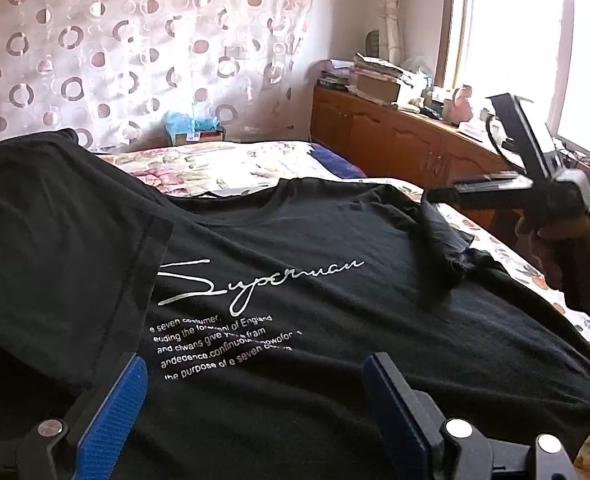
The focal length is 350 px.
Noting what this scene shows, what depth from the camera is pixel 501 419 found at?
184 mm

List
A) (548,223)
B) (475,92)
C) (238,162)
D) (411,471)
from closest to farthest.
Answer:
(411,471) < (548,223) < (238,162) < (475,92)

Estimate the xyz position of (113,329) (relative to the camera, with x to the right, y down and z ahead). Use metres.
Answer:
(-0.118, 0.057, 0.200)

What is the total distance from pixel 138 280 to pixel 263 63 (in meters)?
2.051

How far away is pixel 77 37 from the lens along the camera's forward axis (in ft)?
4.439

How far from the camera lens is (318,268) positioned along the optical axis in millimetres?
306

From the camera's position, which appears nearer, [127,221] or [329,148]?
[127,221]

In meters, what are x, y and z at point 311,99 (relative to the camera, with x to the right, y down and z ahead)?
(0.128, -0.955, 2.230)

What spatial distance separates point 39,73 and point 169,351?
1953 mm

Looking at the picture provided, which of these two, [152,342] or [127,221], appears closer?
[152,342]

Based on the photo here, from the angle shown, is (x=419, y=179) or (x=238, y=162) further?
(x=419, y=179)

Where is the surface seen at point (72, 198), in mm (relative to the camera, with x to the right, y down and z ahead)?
(-181, -39, 243)

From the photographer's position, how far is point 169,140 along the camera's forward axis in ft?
6.163

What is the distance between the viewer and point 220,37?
1760 mm

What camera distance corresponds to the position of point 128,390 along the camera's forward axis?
0.291ft

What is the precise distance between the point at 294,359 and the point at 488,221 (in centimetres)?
143.4

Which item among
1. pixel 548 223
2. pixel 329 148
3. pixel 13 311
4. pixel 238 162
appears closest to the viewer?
pixel 13 311

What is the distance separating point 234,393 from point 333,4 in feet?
7.976

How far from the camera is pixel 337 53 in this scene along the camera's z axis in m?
2.136

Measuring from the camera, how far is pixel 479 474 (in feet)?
0.175

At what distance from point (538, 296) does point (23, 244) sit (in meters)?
0.447

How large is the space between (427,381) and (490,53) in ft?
6.559

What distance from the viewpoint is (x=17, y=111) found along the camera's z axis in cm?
135.0
